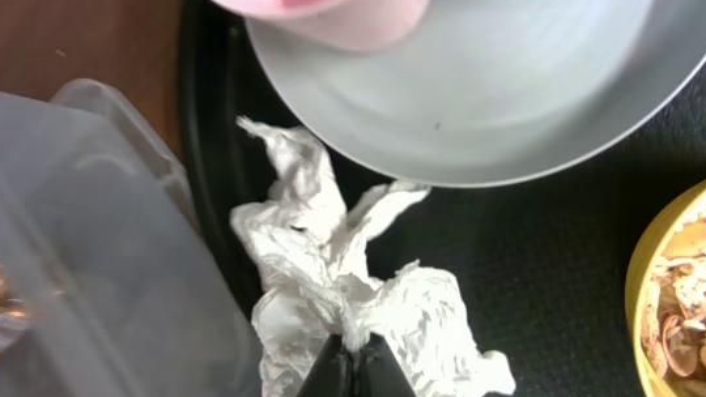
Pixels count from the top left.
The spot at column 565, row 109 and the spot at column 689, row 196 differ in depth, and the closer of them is the spot at column 689, row 196.
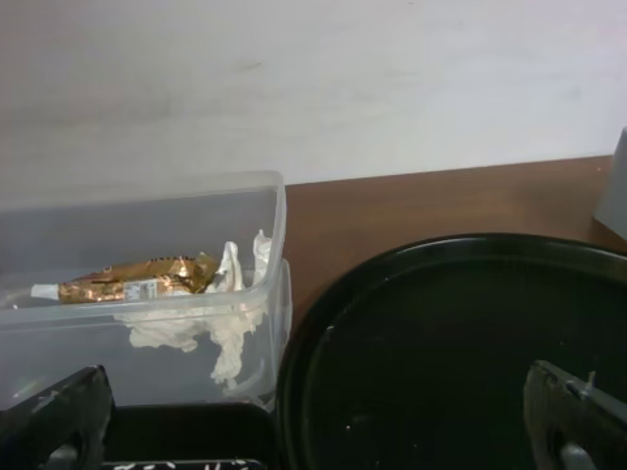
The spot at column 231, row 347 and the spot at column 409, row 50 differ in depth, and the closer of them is the spot at column 231, row 347.
